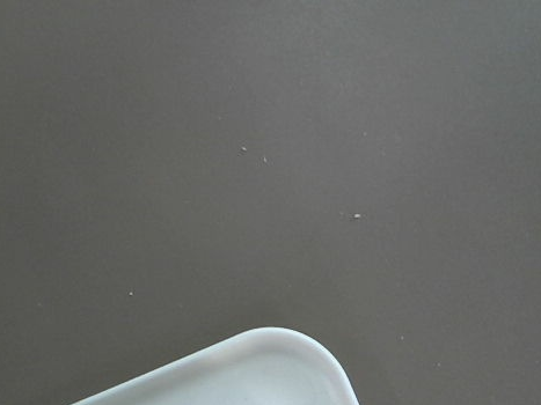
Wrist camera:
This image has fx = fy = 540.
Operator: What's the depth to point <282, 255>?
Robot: 24.8 centimetres
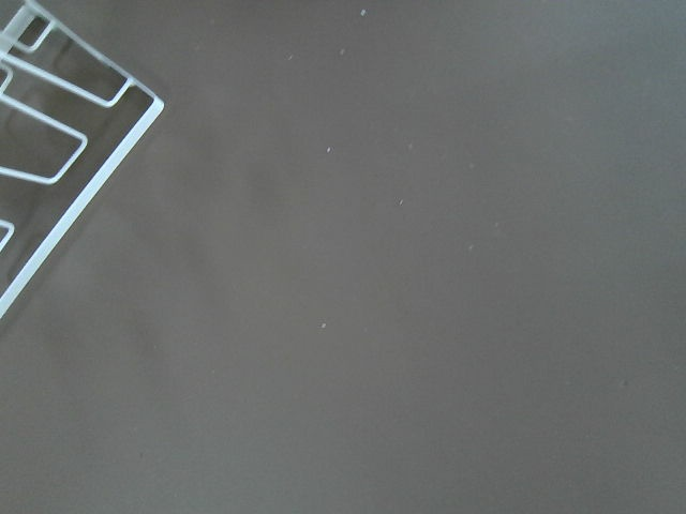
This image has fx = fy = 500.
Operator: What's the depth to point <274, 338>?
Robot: 36.1 centimetres
